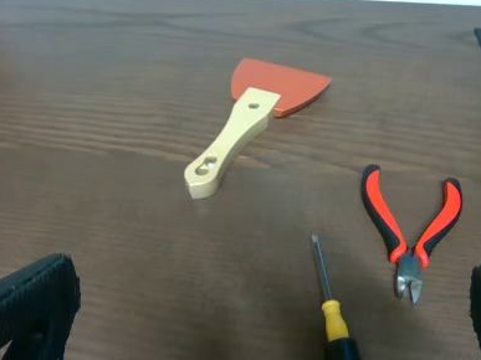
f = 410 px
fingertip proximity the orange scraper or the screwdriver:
The screwdriver.
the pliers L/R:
Right.
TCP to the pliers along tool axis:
12 centimeters.
